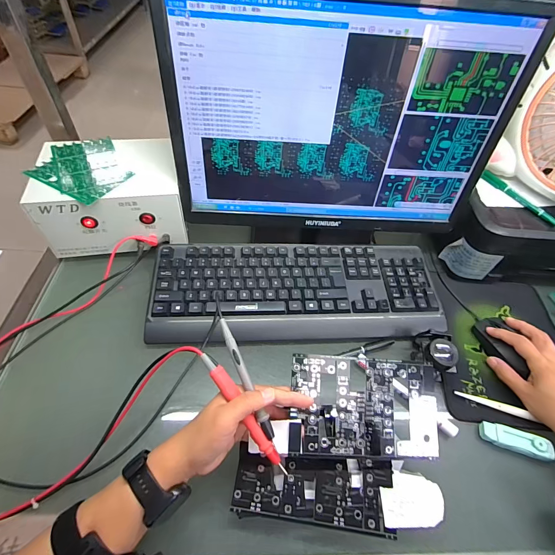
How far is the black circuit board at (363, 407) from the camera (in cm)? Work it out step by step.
Edge pixels: (290, 413), (436, 412)
Real size ≈ 16.1 cm
Size in the image = √((436 − 290)² + (413 − 412)²) = 146 px
Focal length ≈ 320 px
Distance = focal length × real size / size in the image = 320 × 16.1 / 146 = 35.3 cm
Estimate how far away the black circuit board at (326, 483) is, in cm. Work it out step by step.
Edge pixels: (230, 505), (396, 531)
Real size ≈ 17.6 cm
Size in the image = √((396 − 230)² + (531 − 505)²) = 168 px
Distance = focal length × real size / size in the image = 320 × 17.6 / 168 = 33.5 cm
